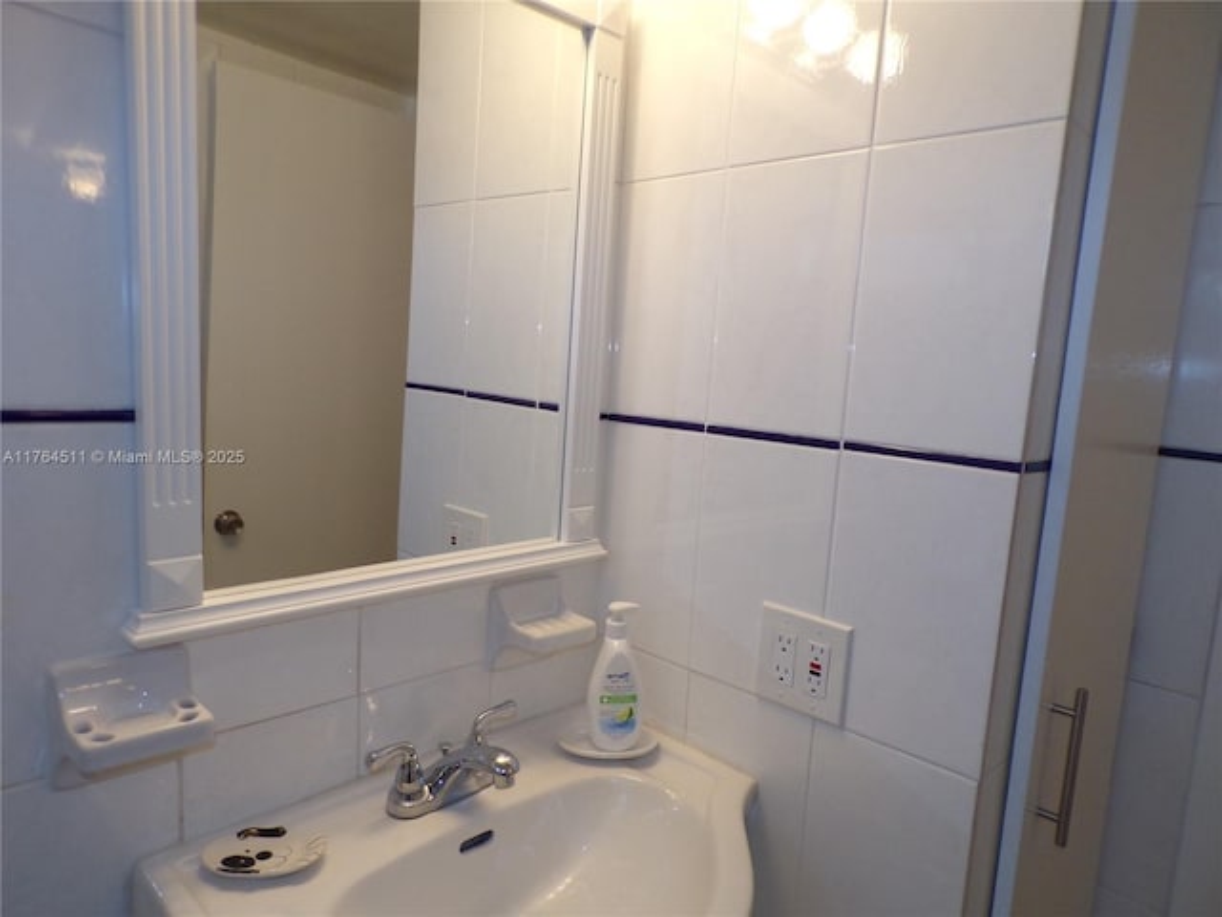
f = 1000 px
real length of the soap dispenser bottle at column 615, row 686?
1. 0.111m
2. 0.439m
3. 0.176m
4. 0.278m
3
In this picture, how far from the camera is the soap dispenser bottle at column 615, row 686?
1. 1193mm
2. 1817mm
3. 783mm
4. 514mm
1
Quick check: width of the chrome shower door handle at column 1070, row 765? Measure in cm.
1.3cm
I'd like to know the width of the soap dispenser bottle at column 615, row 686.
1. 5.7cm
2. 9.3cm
1
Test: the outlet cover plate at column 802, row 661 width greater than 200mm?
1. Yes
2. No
2
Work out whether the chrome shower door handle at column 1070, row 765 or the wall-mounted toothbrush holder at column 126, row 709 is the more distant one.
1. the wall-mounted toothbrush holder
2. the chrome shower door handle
2
